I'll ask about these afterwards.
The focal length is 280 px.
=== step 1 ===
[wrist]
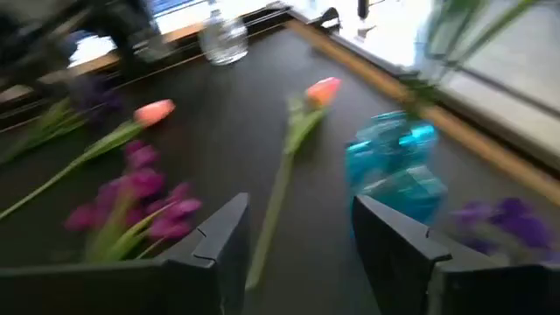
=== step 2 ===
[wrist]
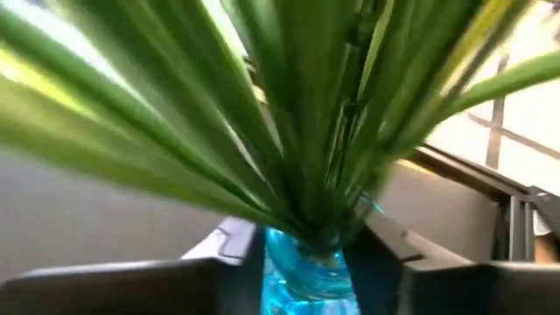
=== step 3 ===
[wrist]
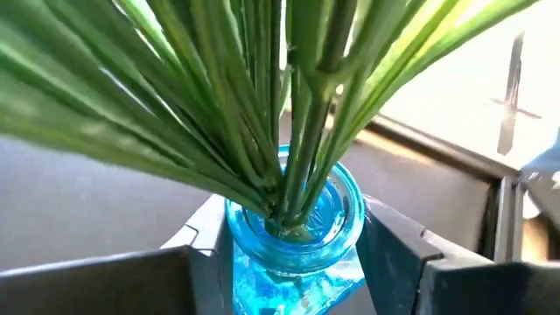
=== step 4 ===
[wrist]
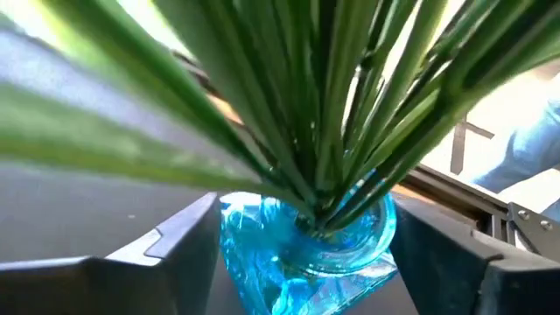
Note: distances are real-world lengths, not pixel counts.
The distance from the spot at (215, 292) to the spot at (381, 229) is 14.1 cm.
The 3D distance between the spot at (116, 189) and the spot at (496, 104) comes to 262.7 cm.
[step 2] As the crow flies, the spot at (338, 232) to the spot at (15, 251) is 24.8 cm.
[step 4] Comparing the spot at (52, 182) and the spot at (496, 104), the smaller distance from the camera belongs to the spot at (52, 182).
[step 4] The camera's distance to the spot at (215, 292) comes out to 19.4 cm.
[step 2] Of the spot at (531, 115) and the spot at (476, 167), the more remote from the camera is the spot at (531, 115).
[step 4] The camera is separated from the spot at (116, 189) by 22.0 cm.
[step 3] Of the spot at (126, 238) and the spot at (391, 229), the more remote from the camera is the spot at (126, 238).
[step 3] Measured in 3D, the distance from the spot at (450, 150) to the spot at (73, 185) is 35.9 cm.
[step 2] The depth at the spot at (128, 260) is 21.1 cm.
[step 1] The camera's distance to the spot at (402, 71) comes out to 44.8 cm.
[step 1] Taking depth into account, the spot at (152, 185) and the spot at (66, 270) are 32.2 cm apart.
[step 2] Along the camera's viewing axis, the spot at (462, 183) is 29.0 cm out.
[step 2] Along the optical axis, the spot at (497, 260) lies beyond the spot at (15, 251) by 3.1 cm.
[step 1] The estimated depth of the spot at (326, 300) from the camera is 25.7 cm.
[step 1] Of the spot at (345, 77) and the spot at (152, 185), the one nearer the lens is the spot at (152, 185).
